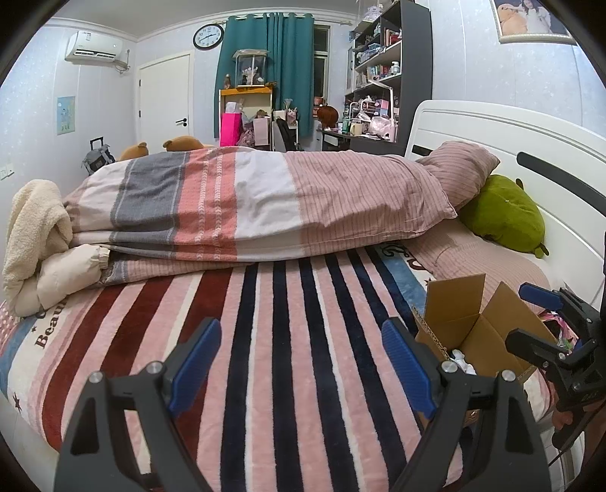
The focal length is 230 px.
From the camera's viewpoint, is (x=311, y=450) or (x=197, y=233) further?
(x=197, y=233)

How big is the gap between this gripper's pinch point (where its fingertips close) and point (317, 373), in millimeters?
259

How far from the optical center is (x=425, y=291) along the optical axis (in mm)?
511

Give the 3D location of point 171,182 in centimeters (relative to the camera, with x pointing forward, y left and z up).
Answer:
(54.9, 36.1, 20.3)

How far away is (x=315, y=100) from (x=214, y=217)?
2688mm

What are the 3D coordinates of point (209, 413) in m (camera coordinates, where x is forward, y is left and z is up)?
(0.257, 0.132, -0.225)

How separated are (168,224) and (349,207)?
0.452m

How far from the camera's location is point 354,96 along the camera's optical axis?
206.9 centimetres

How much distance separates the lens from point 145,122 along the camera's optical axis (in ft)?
7.411

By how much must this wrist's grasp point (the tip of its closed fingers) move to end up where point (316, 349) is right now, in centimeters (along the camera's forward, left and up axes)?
(24.8, -2.5, -12.7)

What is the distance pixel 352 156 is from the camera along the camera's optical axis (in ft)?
2.134

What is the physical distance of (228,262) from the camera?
1.829 feet

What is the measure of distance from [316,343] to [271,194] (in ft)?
1.210

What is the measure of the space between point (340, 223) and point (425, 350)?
49.9cm

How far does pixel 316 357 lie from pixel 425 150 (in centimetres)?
132.4

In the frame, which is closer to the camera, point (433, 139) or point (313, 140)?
point (433, 139)

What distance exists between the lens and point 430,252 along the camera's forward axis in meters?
0.585

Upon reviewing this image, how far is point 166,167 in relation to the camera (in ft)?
1.820

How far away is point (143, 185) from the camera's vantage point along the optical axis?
1.688 feet

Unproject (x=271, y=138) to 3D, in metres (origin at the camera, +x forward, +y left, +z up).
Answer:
(2.340, 0.338, 1.315)

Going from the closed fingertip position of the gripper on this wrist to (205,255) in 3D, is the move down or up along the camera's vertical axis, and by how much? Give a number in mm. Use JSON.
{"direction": "up", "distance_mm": 36}

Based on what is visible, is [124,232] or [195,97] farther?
[195,97]

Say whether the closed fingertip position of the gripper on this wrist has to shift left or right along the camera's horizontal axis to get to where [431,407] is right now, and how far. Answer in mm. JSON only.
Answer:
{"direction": "right", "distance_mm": 45}

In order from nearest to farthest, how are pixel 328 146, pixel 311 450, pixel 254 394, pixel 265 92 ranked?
pixel 311 450, pixel 254 394, pixel 328 146, pixel 265 92

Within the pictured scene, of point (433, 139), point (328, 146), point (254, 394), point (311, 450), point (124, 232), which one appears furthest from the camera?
point (328, 146)

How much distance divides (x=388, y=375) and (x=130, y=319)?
508 mm

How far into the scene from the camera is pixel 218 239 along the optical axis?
0.526m
